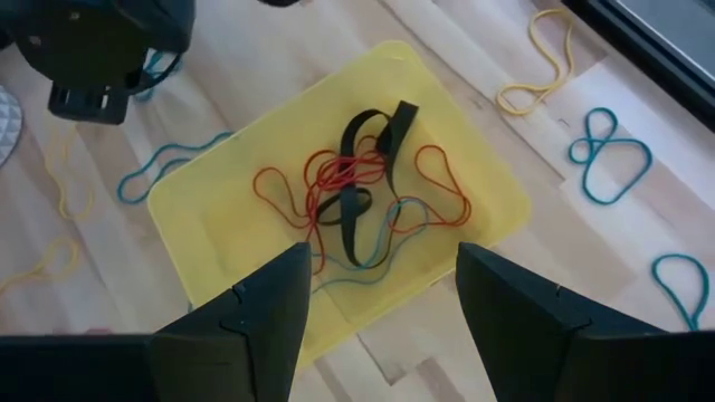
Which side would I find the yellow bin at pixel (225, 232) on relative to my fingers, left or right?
Looks like left.

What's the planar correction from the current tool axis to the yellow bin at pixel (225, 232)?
You'd move 5.4 in to the left and 3.8 in down.

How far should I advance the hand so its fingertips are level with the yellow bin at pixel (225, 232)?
The yellow bin at pixel (225, 232): 8.6 in.

